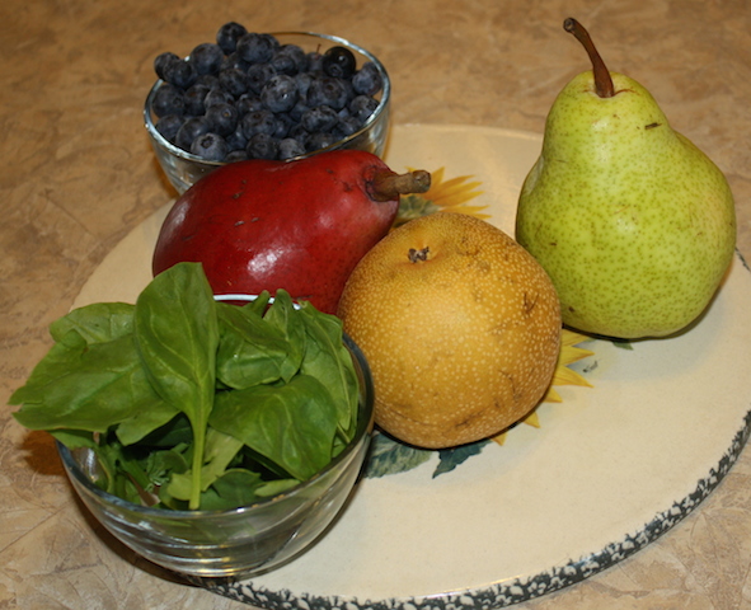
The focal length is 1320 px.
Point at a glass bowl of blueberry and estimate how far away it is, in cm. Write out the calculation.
Position in the image: (263, 101)
Edges: (144, 116), (390, 85)
Span in the image = √((390 - 144)² + (116 - 85)²) = 248 px
Real span ≈ 11.0 cm
Depth = focal length × real span / span in the image = 1320 × 11.0 / 248 = 58.5 cm
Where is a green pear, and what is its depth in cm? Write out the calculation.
Position in the image: (625, 210)
Edges: (567, 19), (661, 334)
Span in the image = √((661 - 567)² + (334 - 19)²) = 329 px
Real span ≈ 12.2 cm
Depth = focal length × real span / span in the image = 1320 × 12.2 / 329 = 48.9 cm
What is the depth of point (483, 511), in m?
0.464
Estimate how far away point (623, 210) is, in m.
0.485
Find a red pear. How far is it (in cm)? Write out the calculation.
Position in the image: (285, 224)
Edges: (155, 249), (427, 188)
Span in the image = √((427 - 155)² + (249 - 188)²) = 279 px
Real span ≈ 10.8 cm
Depth = focal length × real span / span in the image = 1320 × 10.8 / 279 = 51.1 cm
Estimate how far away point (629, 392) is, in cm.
49.9
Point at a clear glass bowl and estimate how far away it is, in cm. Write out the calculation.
Position in the image: (238, 525)
Edges: (118, 538), (355, 482)
Span in the image = √((355 - 118)² + (538 - 482)²) = 244 px
Real span ≈ 7.7 cm
Depth = focal length × real span / span in the image = 1320 × 7.7 / 244 = 41.7 cm
